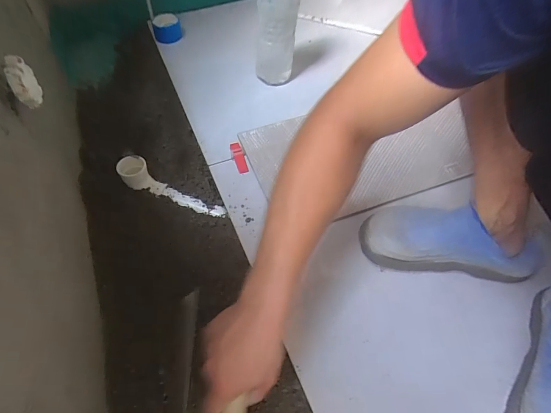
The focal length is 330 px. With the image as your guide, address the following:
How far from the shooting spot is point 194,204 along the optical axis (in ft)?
2.078

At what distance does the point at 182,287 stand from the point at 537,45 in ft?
1.646

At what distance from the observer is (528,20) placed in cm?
24.8

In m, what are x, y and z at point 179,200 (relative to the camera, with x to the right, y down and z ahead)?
(-0.193, -0.011, 0.636)

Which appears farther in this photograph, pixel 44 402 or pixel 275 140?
pixel 275 140

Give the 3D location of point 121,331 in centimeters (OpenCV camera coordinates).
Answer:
(-24.0, 19.5, 47.0)

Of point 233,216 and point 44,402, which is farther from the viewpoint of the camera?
point 233,216

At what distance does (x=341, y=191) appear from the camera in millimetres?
372

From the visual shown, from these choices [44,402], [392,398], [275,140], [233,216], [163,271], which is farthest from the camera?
[275,140]

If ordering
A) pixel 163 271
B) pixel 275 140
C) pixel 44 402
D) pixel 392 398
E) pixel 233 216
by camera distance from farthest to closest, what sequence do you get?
pixel 275 140, pixel 233 216, pixel 163 271, pixel 392 398, pixel 44 402

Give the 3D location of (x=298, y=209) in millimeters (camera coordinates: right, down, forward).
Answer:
(22, 5, 358)

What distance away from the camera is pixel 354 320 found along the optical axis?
53.4 centimetres

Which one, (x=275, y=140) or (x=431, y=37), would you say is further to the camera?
(x=275, y=140)

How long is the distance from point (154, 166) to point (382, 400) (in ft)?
1.898

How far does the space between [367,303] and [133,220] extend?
0.436 meters

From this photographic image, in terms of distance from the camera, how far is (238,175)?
67.0 cm

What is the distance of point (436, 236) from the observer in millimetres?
550

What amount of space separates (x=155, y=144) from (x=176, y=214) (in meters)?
0.209

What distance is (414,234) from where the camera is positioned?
55.6cm

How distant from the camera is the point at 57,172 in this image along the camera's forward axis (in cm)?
57.9

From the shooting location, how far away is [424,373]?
0.490 meters

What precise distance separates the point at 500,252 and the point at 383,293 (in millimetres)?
183

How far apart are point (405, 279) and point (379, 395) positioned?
194 mm
